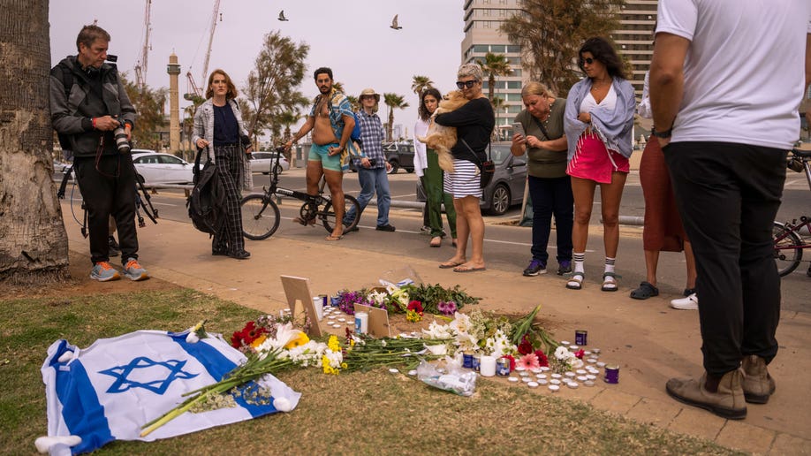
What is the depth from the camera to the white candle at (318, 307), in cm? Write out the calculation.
Edges: (318, 296), (320, 320)
Real size parallel to the image plane ≈ 17.1 cm
Apparent size = √((320 - 318)² + (320 - 296)²) = 24 px
Focal length ≈ 680 px
Distance from the camera = focal length × real size / apparent size = 680 × 17.1 / 24 = 484.5 cm
